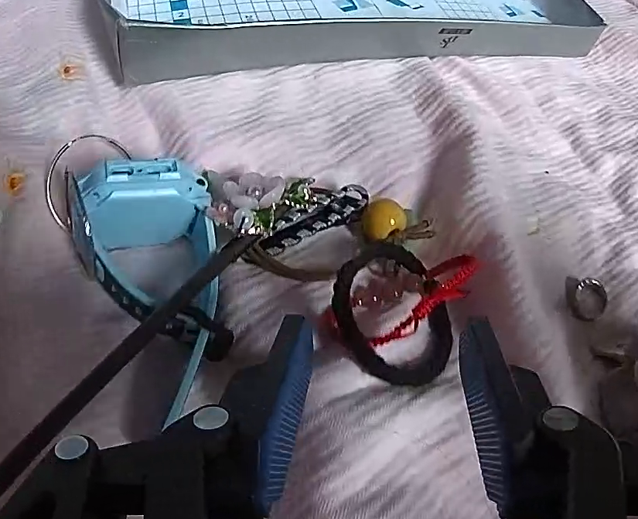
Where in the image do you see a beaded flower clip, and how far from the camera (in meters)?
[287,204], 0.184 meters

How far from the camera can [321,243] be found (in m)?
0.19

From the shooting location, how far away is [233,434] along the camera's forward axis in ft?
0.27

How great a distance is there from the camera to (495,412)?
0.08 meters

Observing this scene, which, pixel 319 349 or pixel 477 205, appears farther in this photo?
pixel 477 205

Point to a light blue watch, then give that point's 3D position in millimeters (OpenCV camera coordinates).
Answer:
(140, 212), at (-67, -16, 167)

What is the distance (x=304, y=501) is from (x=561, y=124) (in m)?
0.26

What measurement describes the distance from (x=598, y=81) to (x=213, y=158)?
0.956ft

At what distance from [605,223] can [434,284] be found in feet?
0.41

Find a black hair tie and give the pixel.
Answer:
[391,320]

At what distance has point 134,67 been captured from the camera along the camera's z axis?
0.653 feet

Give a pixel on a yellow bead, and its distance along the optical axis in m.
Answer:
(383,220), 0.190 m

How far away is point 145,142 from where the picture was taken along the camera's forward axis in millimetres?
200

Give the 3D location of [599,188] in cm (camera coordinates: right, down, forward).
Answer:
(16.7, -4.0, 24.6)

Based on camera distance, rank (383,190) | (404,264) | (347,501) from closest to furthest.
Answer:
(347,501), (404,264), (383,190)

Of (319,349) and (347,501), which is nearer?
(347,501)

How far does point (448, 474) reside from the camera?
14.0cm

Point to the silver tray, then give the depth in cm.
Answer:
(349,46), 23.2 cm

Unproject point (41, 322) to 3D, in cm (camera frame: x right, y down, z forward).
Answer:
(-10.4, 2.6, 15.4)

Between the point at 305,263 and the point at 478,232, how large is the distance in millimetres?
75

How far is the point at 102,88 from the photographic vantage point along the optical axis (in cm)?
20.7

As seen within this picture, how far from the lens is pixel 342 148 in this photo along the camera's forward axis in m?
0.22

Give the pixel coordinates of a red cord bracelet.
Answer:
(441, 297)
